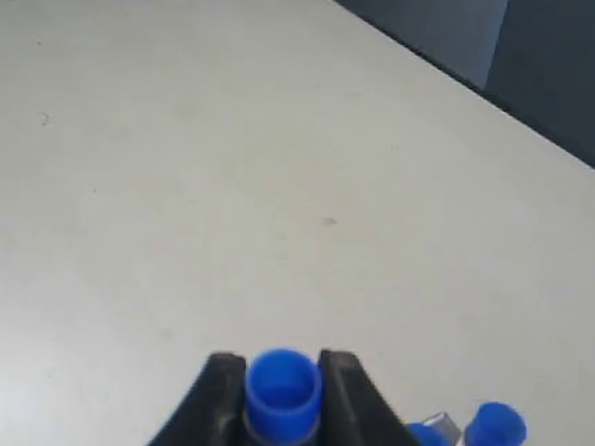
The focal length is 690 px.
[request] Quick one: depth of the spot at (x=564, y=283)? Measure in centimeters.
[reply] approx. 37.8 centimeters
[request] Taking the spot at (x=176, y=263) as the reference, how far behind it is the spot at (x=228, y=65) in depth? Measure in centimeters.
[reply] approx. 18.5 centimeters
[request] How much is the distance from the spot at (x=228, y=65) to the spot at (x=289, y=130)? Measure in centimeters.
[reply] approx. 10.7 centimeters
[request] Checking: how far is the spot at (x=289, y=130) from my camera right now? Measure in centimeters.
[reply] approx. 48.1 centimeters
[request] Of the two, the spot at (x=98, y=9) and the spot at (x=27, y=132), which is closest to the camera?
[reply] the spot at (x=27, y=132)
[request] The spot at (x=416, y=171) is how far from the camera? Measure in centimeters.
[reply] approx. 45.3 centimeters
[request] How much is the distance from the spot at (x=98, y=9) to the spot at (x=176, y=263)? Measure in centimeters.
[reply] approx. 34.8 centimeters
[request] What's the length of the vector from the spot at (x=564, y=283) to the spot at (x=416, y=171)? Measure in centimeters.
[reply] approx. 12.0 centimeters
